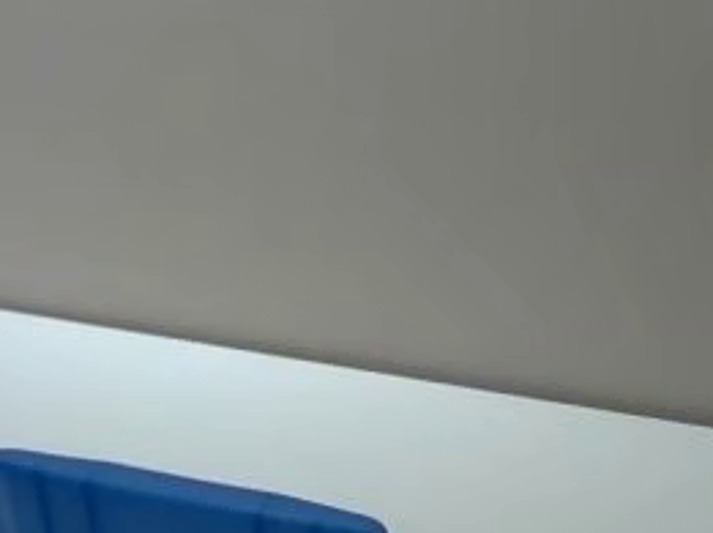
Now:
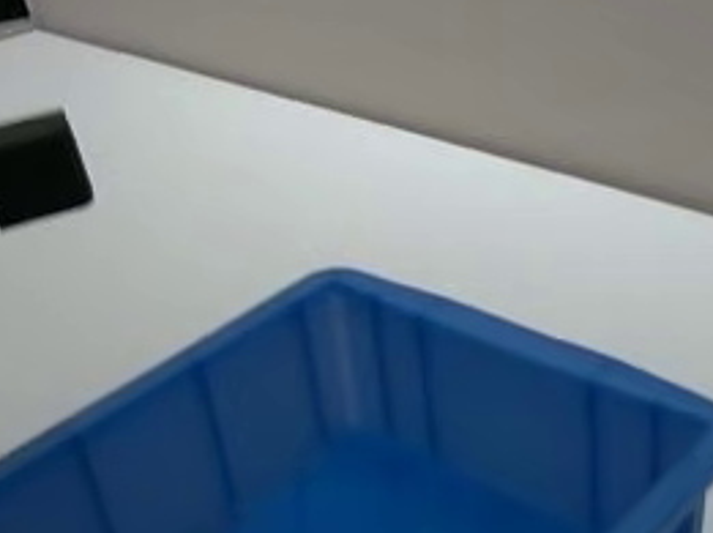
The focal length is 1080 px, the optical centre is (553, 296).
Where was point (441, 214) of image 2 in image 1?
[93, 394]
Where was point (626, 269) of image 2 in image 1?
[280, 423]
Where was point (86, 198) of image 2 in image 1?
out of view
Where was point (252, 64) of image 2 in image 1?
out of view
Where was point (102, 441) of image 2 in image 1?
out of view
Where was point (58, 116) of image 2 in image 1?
out of view
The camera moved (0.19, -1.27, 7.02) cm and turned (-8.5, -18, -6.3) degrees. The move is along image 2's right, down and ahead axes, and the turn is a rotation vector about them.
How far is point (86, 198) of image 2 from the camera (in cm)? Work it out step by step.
Match in image 1: out of view, so can't triangulate
Estimated depth ≈ 21.1 cm
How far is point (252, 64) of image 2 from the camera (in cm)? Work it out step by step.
Match in image 1: out of view, so can't triangulate
Estimated depth ≈ 76.4 cm
